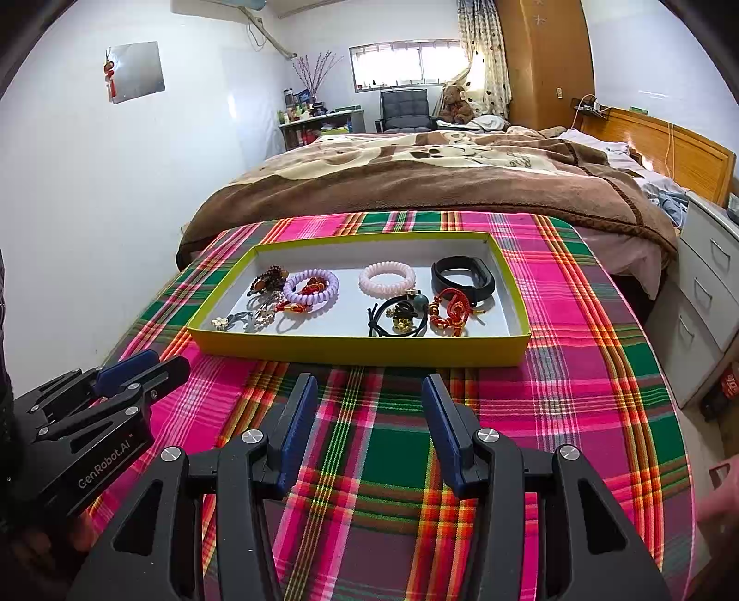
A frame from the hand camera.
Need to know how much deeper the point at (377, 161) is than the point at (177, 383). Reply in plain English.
0.747 m behind.
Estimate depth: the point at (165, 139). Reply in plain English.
The depth is 1.110 m.
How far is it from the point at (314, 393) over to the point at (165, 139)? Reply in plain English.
About 1.836 m, straight-line.
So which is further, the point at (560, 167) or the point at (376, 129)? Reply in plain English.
The point at (376, 129) is the farther one.
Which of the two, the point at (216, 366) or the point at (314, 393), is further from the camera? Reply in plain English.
Farther: the point at (216, 366)
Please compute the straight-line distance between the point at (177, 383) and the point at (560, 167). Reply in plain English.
It's about 1.276 m.
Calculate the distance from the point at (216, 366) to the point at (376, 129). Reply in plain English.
Around 2.912 m.
